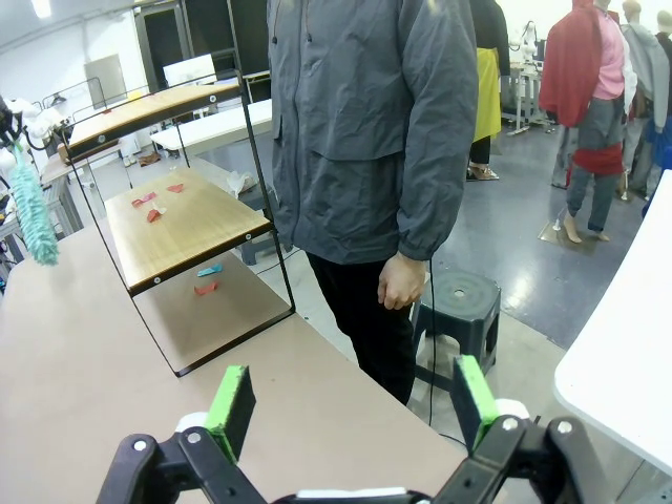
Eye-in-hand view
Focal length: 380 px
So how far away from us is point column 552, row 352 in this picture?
It's roughly 142 cm from the lens.
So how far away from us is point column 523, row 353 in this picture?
It's roughly 145 cm from the lens.
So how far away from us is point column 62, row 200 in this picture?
It's roughly 195 cm from the lens.
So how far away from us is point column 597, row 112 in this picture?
It's roughly 159 cm from the lens.
